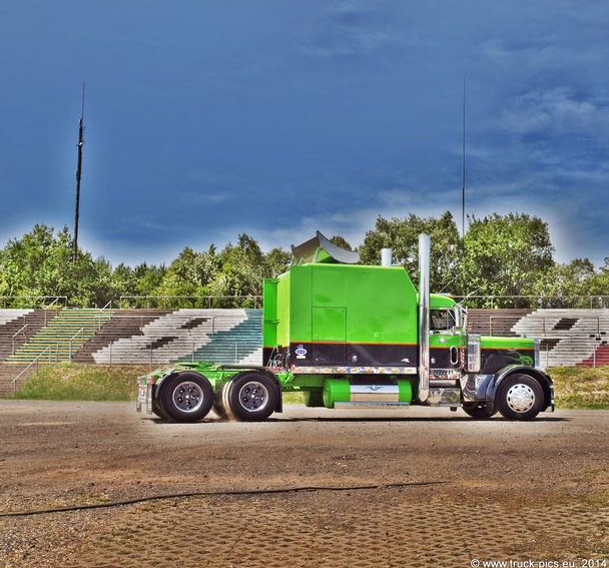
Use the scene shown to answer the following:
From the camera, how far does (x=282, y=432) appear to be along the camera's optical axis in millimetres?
18654

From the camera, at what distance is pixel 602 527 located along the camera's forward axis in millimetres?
8670

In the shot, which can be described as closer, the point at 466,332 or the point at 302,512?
the point at 302,512

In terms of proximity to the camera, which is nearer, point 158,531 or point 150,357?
point 158,531

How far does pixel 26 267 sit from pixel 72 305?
5.96 m

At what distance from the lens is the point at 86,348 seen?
5282cm

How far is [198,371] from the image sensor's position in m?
22.2

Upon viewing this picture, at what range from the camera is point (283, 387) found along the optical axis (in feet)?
76.0

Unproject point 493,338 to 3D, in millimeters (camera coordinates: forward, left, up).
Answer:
(24164, -5177, -1484)

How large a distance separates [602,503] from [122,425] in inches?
526

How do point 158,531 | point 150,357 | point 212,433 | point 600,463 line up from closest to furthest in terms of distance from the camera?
point 158,531 → point 600,463 → point 212,433 → point 150,357

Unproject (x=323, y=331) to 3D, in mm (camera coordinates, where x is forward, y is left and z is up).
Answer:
(22752, -479, -1217)

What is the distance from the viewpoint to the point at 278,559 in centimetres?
734

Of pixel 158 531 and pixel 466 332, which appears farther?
pixel 466 332

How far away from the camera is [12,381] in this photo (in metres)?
44.6

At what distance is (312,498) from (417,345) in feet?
44.1

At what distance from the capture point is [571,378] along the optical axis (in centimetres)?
4093

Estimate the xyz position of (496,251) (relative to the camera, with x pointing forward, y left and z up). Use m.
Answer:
(74.26, -16.16, 2.70)

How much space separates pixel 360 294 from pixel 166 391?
553 cm

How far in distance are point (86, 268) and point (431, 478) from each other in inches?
2759

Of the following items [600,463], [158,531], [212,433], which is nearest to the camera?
[158,531]

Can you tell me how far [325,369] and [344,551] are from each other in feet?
49.8

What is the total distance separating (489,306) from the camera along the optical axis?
69.3m
